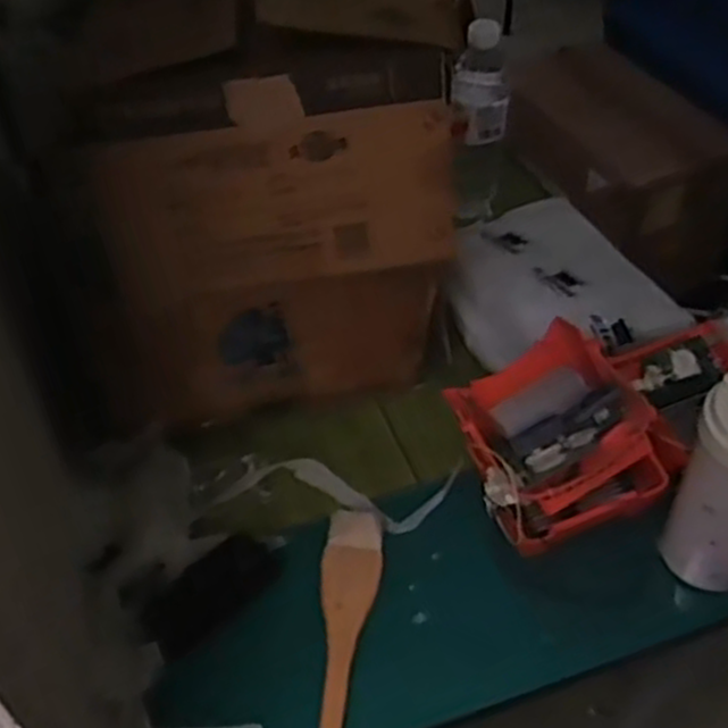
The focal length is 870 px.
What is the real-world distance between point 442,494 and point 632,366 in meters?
0.22

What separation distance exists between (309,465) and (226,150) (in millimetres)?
296

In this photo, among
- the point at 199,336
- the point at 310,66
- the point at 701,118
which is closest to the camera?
the point at 310,66

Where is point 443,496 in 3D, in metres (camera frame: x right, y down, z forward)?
(0.067, 0.112, 0.746)

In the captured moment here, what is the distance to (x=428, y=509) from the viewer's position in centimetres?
74.4

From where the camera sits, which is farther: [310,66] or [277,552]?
[277,552]

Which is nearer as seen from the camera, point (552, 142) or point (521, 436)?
point (521, 436)

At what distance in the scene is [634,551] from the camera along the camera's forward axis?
728mm

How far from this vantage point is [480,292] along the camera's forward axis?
2.847ft

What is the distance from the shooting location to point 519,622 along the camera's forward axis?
699 mm

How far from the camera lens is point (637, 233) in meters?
1.52

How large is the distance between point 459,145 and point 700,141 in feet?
2.33

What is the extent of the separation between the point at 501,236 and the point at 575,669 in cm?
43.4

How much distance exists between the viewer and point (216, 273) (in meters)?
0.68

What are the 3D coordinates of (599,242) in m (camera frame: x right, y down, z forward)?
(0.241, -0.125, 0.904)

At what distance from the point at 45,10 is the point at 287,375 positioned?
2.119ft

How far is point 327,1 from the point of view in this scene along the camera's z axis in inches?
23.33

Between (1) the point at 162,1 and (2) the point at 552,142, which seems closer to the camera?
(1) the point at 162,1

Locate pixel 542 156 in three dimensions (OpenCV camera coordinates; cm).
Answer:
(32.1, -37.5, 157.4)

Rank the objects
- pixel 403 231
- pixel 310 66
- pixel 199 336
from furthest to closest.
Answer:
pixel 199 336, pixel 403 231, pixel 310 66

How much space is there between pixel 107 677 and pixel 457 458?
1.120ft

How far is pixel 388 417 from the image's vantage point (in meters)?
0.82

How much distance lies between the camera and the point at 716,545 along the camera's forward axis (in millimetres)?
658
